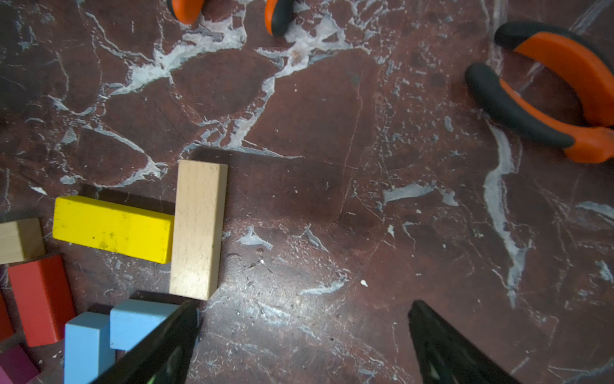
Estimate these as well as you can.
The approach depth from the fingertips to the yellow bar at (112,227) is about 6.3 cm.
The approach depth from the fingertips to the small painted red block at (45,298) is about 4.7 cm.
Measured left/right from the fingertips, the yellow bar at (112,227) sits 13.8 cm to the left.
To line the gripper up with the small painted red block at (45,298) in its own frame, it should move 19.6 cm to the left and 5.5 cm down.
